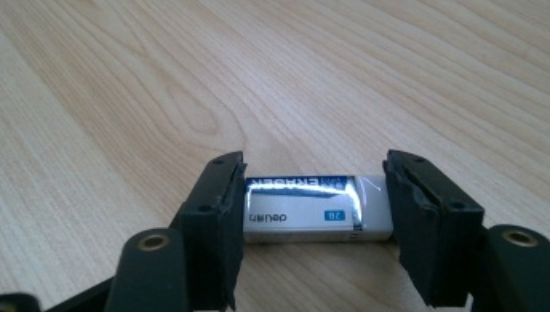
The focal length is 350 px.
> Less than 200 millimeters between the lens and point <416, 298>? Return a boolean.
true
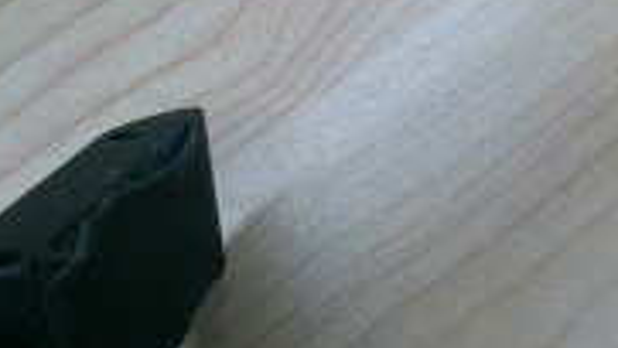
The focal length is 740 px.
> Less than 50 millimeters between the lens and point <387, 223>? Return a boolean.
false
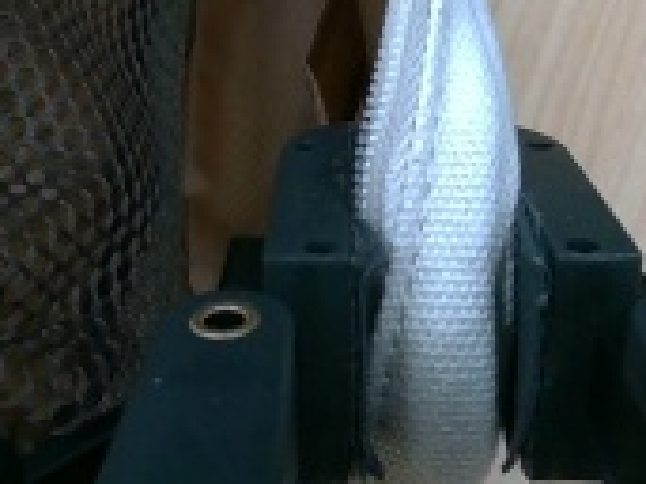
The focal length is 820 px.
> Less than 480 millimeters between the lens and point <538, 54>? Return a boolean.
true
